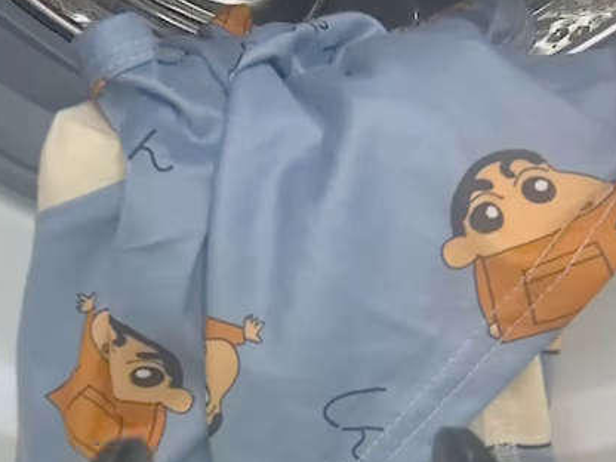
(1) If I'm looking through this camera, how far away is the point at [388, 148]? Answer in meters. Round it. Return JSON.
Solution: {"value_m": 0.18}
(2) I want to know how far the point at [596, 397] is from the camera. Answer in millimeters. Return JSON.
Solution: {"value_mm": 250}
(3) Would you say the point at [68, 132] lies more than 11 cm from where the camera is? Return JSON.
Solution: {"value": true}
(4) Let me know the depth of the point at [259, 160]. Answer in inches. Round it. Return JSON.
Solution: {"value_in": 7}
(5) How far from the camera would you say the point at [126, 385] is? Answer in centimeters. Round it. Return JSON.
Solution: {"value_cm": 20}
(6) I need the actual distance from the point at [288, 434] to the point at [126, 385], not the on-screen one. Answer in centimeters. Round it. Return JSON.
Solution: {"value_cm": 5}
